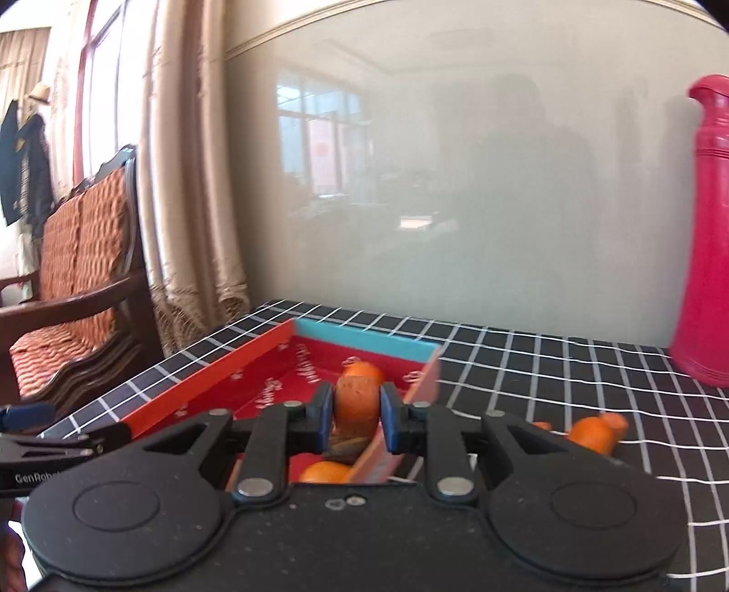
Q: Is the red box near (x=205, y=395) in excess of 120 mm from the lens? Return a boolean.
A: True
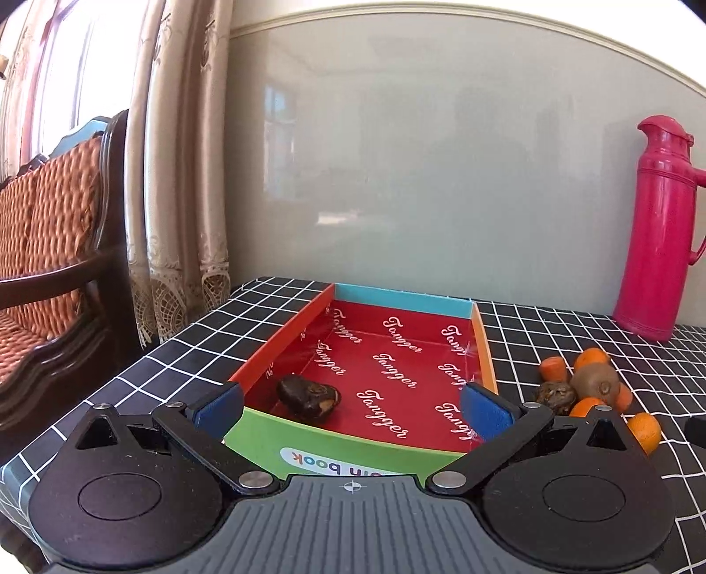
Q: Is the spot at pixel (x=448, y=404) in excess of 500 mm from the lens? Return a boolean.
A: False
